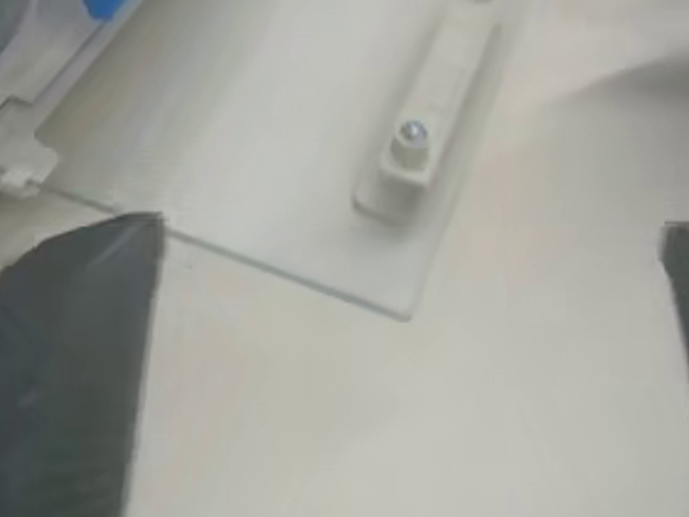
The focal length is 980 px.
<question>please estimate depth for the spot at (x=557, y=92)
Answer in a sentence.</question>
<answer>That's 0.355 m.</answer>
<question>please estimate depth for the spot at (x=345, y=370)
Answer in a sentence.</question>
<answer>That's 0.280 m.</answer>
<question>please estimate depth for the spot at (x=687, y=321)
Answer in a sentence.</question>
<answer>That's 0.097 m.</answer>
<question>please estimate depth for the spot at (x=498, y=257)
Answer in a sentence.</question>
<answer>That's 0.307 m.</answer>
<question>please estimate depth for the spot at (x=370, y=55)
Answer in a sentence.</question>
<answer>That's 0.360 m.</answer>
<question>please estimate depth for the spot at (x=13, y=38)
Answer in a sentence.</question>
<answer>That's 0.271 m.</answer>
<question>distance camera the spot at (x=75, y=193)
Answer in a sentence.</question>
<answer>It's 0.306 m away.</answer>
